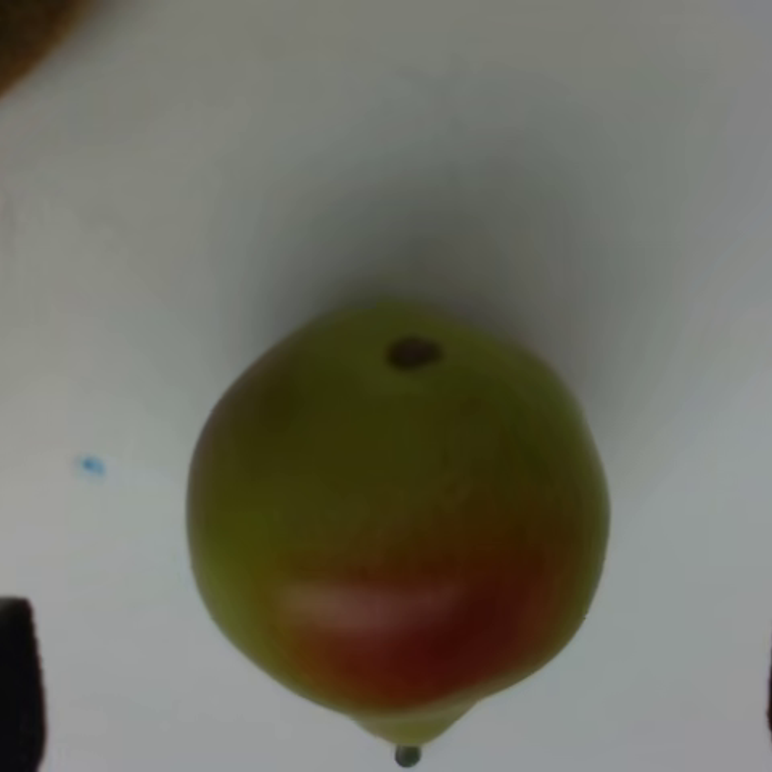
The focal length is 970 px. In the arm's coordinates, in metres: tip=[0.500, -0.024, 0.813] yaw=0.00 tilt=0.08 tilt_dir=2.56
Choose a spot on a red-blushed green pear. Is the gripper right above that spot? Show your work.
Red-blushed green pear: at (399, 499)
Where the gripper would land: (416, 588)
Offset right in the image ~ -0.003 m
Offset up in the image ~ 0.011 m
Image right, in the arm's axes = (cos(yaw), sin(yaw)) = (cos(0.00), sin(0.00)) = (1.000, 0.000)
Image up, in the arm's axes = (-sin(yaw), cos(yaw)) = (0.000, 1.000)
Move = offset right * image right + offset up * image up = -0.003 * (1.000, 0.000) + 0.011 * (0.000, 1.000) = (-0.003, 0.011) m
New position = tip + move = (0.500, -0.024) + (-0.003, 0.011) = (0.497, -0.013) m
Distance to move = sqrt((-0.003)**2 + 0.011**2) = 0.011 m
Lined up (within 0.02 m)? 0.011 < 0.02, so yes
